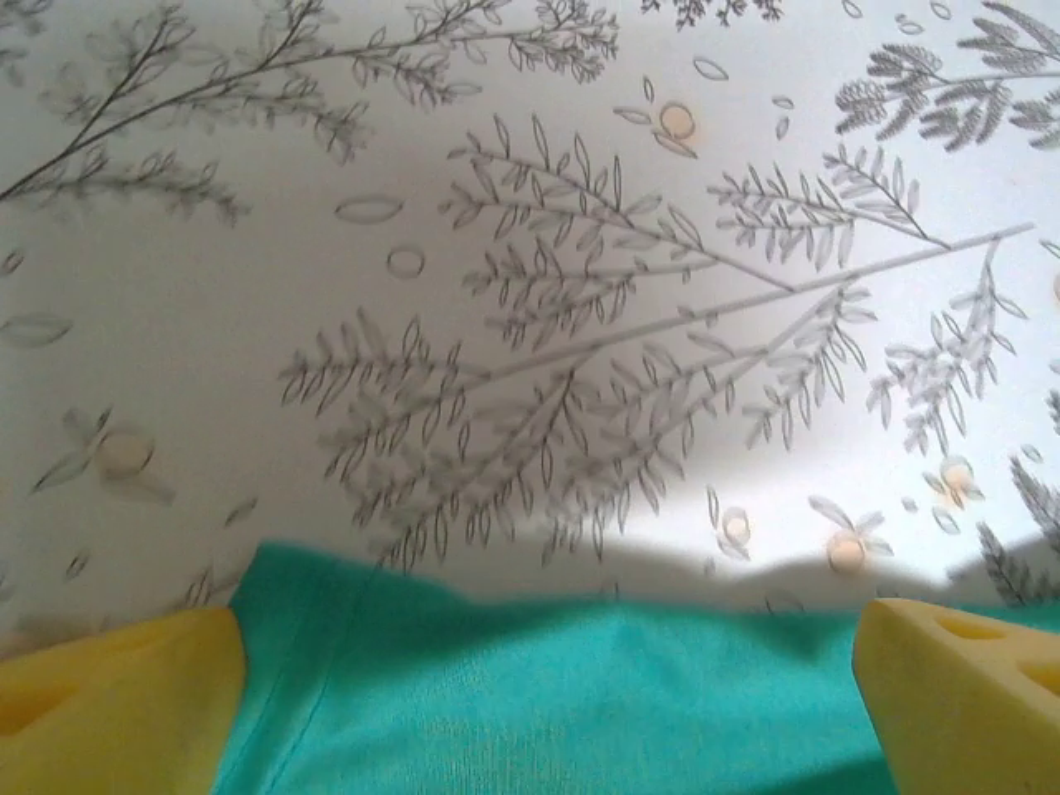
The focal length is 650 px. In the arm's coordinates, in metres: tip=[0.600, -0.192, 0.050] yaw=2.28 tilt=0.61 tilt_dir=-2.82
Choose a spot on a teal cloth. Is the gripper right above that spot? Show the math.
Teal cloth: at (395, 686)
Spot straight below the gripper: (515, 603)
Gap right in the image: about -0.021 m
Gap up in the image: about -0.012 m
Image right, in the arm's axes = (cos(yaw), sin(yaw)) = (cos(2.28), sin(2.28)) = (-0.651, 0.759)
Image up, in the arm's axes = (-sin(yaw), cos(yaw)) = (-0.759, -0.651)
Move = gap right * image right + gap up * image up = -0.021 * (-0.651, 0.759) + (-0.012) * (-0.759, -0.651) = (0.023, -0.008) m
Goal = tip + move = (0.600, -0.192) + (0.023, -0.008) = (0.623, -0.200) m
Length of the move = sqrt(0.023^2 + (-0.008)^2) = 0.024 m
Lined up (within 0.02 m)? 0.024 >= 0.02, so no
